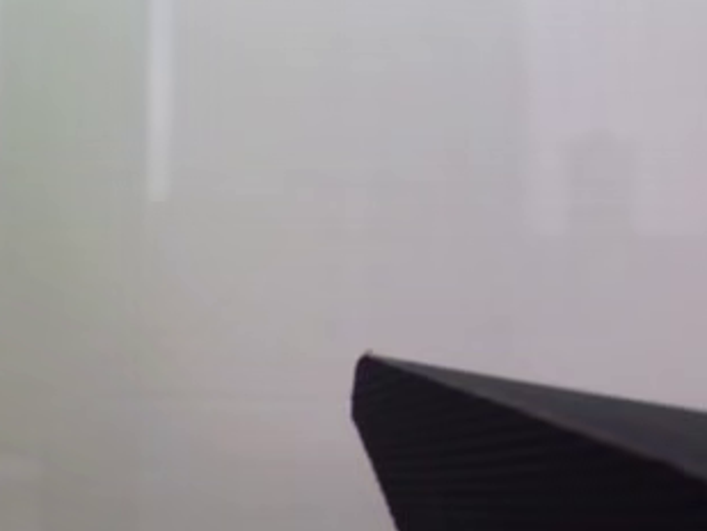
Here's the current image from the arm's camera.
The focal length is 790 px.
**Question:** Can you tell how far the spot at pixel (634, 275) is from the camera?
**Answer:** 0.696 meters

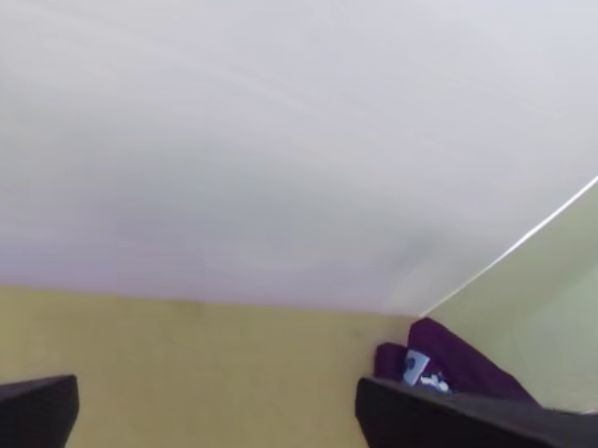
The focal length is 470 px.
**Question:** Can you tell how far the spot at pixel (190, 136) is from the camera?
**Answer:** 0.513 meters

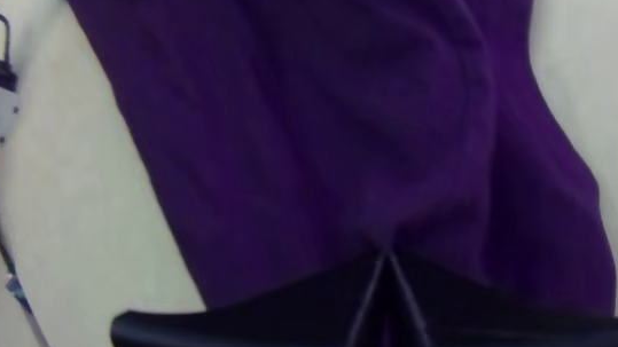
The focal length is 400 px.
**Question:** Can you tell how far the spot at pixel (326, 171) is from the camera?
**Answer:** 0.185 meters

